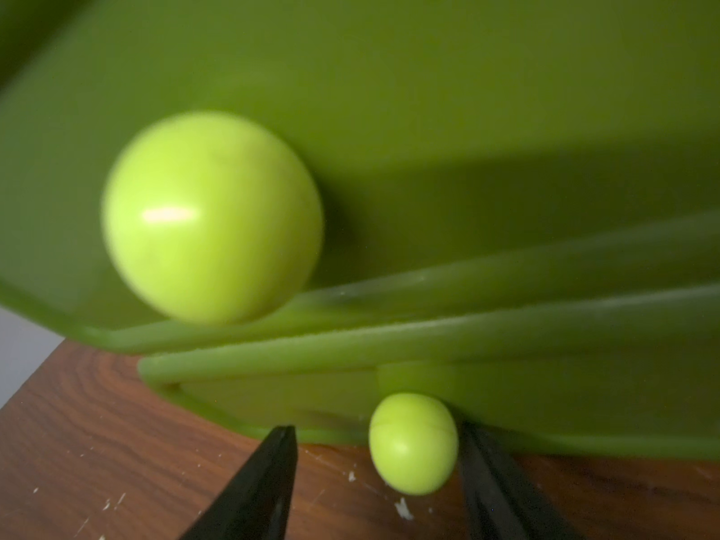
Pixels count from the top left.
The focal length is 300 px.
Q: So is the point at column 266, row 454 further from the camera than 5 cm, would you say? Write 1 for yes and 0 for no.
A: 1
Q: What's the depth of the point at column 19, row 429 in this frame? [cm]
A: The point at column 19, row 429 sits about 25.5 cm away.
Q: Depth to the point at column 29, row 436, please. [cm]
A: About 24.1 cm.
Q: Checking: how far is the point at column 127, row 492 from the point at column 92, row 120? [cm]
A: About 20.2 cm, straight-line.
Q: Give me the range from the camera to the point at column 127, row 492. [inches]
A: Approximately 6.6 in.
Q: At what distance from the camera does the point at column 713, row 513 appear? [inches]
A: About 3.0 in from the camera.
